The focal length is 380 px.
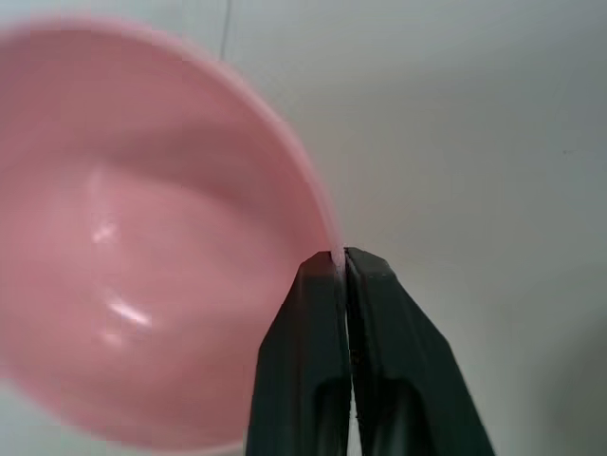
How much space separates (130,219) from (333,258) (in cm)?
9.1

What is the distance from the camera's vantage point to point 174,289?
0.471 ft

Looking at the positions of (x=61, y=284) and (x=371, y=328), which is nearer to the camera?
(x=371, y=328)

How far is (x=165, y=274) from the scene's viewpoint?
143 millimetres

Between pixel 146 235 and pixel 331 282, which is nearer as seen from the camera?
pixel 331 282

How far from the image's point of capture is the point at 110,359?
14.3 cm

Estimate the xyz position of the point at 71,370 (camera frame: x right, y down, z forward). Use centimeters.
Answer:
(-8.7, 5.3, 13.9)

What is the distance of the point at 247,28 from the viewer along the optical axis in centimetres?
18.9

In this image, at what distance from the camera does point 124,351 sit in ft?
0.472

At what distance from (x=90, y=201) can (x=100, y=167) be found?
1.5 cm

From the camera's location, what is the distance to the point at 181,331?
0.469 feet

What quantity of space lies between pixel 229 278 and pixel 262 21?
0.435 ft

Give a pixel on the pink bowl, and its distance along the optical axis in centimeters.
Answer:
(142, 237), 14.2 centimeters

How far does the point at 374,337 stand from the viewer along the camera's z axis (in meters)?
0.064

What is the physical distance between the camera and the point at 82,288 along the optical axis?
0.474 feet

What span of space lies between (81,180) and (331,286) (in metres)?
0.107

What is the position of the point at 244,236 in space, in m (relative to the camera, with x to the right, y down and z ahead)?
(-0.021, 0.002, 0.131)

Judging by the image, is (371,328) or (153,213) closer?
(371,328)
